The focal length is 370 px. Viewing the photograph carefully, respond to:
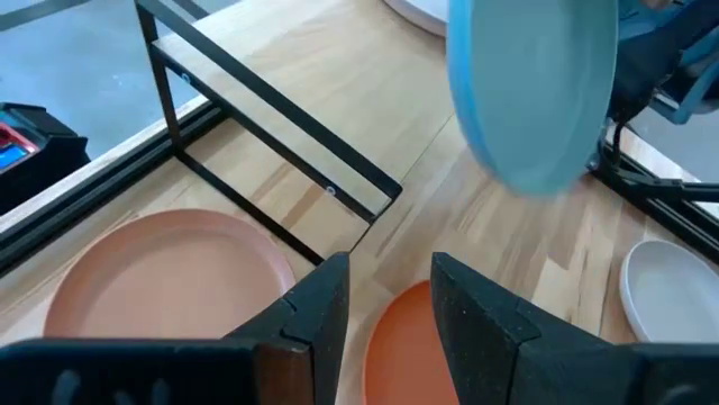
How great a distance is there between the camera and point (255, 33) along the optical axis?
0.942 feet

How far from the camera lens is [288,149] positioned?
0.245 m

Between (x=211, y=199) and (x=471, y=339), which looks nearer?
(x=471, y=339)

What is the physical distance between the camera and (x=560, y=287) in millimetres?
450

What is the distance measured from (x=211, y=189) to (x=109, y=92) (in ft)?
4.474

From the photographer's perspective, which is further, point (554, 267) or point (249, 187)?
point (554, 267)

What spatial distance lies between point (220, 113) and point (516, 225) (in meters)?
0.389

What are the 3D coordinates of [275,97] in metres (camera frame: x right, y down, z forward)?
(-0.052, -0.065, 0.217)

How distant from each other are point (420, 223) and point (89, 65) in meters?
1.612

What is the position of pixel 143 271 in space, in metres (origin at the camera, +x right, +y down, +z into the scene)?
(-0.190, 0.057, 0.314)

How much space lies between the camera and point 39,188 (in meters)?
0.843

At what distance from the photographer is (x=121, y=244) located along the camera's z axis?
0.309 metres

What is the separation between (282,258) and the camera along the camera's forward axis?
0.345 metres

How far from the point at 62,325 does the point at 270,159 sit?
0.768 feet

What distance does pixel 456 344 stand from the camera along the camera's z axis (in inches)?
3.36

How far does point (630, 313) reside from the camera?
435 mm

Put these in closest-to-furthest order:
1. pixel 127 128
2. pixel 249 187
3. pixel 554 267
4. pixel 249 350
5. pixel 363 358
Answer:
pixel 249 350 → pixel 363 358 → pixel 249 187 → pixel 554 267 → pixel 127 128

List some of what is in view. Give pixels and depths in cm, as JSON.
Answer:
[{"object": "tan plate", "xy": [157, 276], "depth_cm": 31.6}]
